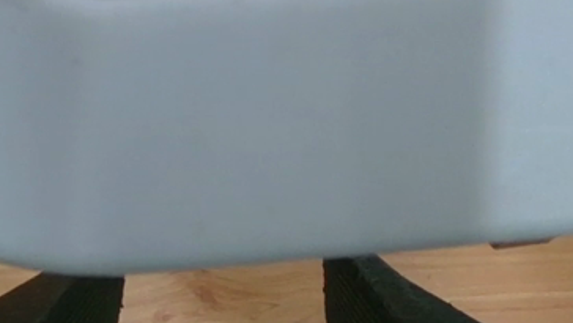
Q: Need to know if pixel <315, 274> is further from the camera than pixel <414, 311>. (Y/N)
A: Y
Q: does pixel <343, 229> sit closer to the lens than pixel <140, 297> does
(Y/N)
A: Y
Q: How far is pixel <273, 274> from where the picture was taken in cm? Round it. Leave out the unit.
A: 28
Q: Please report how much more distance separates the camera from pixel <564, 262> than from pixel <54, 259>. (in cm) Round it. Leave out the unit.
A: 23
